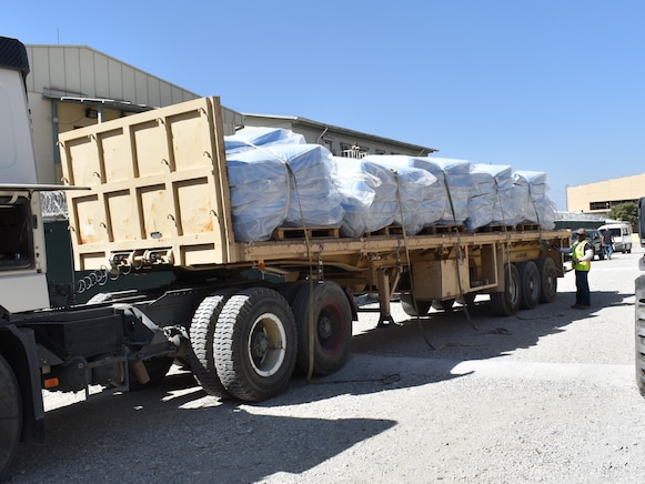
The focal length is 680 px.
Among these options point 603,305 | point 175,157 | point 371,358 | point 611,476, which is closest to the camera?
point 611,476

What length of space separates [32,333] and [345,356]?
423cm

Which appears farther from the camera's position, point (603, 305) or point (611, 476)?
point (603, 305)

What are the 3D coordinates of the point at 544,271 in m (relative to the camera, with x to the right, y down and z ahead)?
(4.82, 0.64, 14.64)

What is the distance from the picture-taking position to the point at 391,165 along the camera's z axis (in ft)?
30.7

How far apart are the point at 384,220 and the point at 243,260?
9.06ft

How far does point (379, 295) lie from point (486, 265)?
344 centimetres

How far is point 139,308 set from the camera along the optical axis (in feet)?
21.0

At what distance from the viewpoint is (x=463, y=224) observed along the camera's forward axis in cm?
1120

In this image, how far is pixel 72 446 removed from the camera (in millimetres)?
5633

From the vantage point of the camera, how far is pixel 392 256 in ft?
31.3

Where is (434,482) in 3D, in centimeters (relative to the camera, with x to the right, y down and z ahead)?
(72, 155, 434)

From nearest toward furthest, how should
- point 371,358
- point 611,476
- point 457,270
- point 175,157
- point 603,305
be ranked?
point 611,476 → point 175,157 → point 371,358 → point 457,270 → point 603,305

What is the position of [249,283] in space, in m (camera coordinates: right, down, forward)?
(-0.80, 0.46, 7.46)

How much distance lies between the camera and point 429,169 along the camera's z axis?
1007 cm

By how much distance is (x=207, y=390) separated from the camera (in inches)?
269

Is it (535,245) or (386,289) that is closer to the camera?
(386,289)

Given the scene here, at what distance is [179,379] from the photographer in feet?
27.7

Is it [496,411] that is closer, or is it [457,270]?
[496,411]

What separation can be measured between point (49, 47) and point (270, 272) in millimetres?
11774

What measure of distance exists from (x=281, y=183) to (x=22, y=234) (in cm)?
295

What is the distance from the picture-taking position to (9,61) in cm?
483

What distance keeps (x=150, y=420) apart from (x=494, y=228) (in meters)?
7.96
